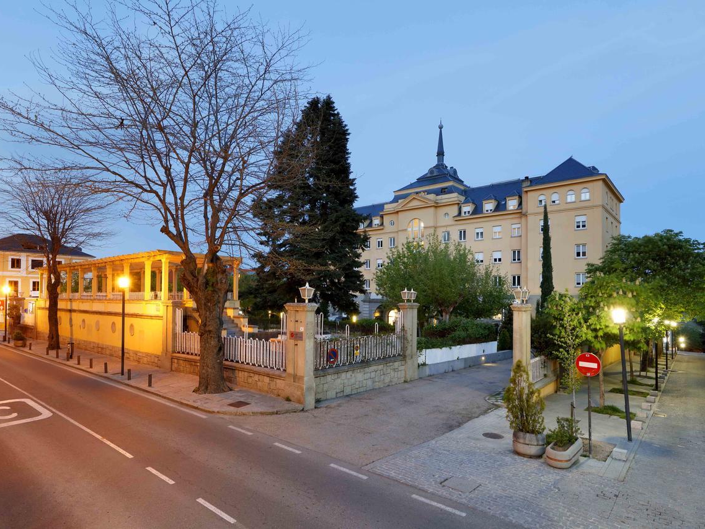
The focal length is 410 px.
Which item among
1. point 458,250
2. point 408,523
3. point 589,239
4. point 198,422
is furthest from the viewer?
point 589,239

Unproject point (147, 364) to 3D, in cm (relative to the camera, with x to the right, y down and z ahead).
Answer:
(-1040, 508, 2046)

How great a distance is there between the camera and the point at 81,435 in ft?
32.5

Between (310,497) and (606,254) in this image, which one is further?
(606,254)

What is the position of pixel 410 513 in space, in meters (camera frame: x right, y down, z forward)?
(0.93, 3.99, 6.50)

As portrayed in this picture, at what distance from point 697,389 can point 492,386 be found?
11101 millimetres

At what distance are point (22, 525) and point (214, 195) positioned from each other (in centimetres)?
1109

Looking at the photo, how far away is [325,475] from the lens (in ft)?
25.9

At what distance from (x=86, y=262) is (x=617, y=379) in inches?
1298

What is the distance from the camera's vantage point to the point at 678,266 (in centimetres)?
2372

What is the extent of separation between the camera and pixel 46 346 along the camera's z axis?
28.8 metres

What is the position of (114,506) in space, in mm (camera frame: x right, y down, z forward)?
(-3809, 3875, 6454)

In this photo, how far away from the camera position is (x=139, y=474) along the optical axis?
768 centimetres

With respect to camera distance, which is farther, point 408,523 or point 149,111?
point 149,111

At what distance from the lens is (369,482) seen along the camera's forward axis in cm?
766

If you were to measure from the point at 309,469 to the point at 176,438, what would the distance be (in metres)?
3.75

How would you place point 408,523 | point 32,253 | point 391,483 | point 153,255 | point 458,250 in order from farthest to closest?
point 32,253, point 458,250, point 153,255, point 391,483, point 408,523

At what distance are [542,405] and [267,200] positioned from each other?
46.6ft

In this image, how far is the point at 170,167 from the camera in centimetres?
1387

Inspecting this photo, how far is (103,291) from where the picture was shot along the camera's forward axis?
96.0ft

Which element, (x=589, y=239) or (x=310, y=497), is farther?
(x=589, y=239)

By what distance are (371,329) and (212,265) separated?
1866 centimetres

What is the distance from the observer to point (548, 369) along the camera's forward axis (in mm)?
16277
